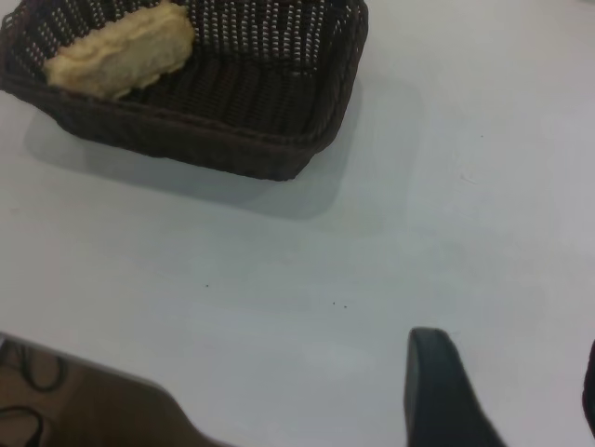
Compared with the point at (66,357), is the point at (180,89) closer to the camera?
No
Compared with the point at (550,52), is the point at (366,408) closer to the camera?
Yes
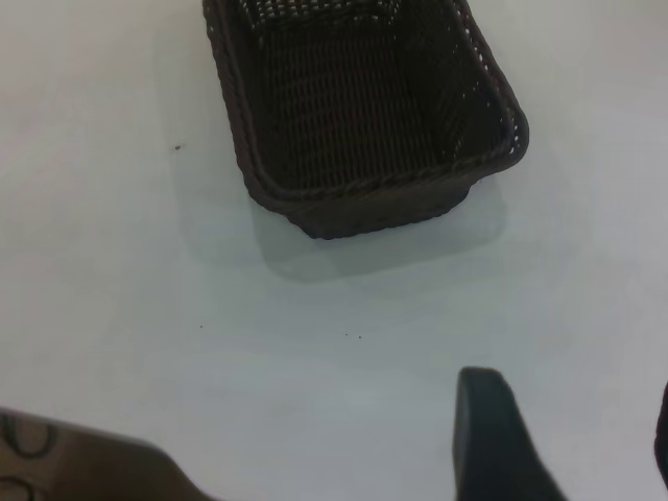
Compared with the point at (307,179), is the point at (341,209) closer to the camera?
Yes
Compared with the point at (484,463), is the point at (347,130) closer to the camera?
No
